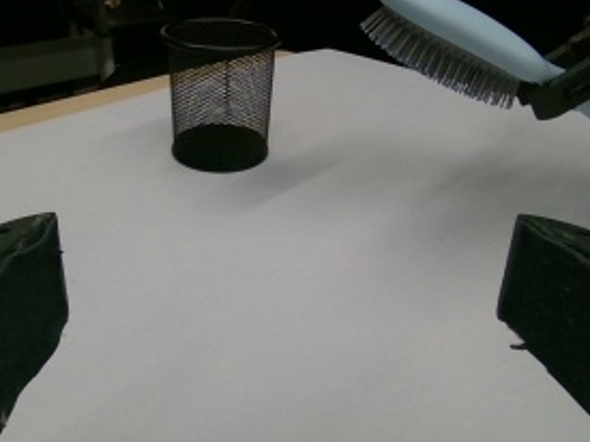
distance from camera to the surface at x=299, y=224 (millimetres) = 323
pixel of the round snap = not in the image
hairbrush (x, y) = x=483, y=56
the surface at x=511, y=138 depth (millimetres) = 489
